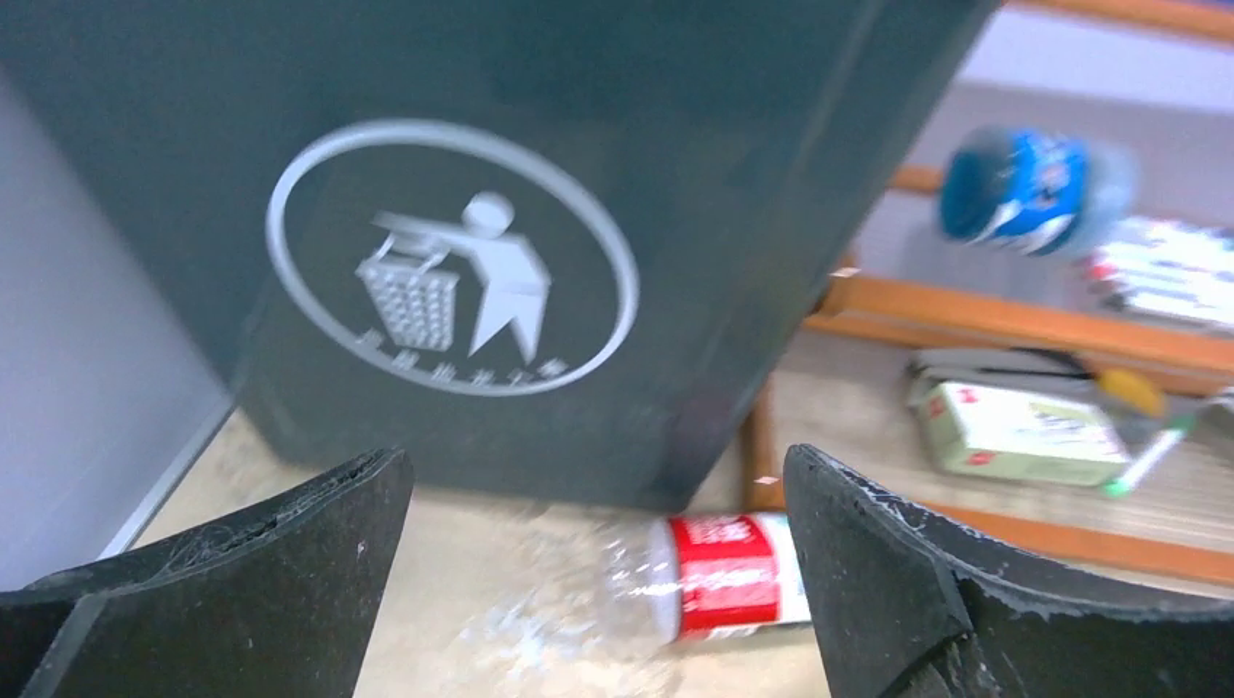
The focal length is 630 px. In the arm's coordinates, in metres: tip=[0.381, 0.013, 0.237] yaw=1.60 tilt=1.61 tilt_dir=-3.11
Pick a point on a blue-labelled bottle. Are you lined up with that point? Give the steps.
Blue-labelled bottle: at (1039, 188)
Spot straight below the gripper: below the image
Error right in the image ≈ 0.223 m
Error up in the image ≈ 0.195 m
Image right, in the arm's axes = (cos(yaw), sin(yaw)) = (cos(1.60), sin(1.60)) = (-0.029, 1.000)
Image up, in the arm's axes = (-sin(yaw), cos(yaw)) = (-1.000, -0.029)
Move = error right × image right + error up × image up = 0.223 × (-0.029, 1.000) + 0.195 × (-1.000, -0.029) = (-0.201, 0.217) m
New position = tip + move = (0.381, 0.013) + (-0.201, 0.217) = (0.180, 0.230) m
Length of the move = √((-0.201)² + 0.217²) = 0.296 m
Lined up (within 0.02 m)? 0.296 ≥ 0.02, so no
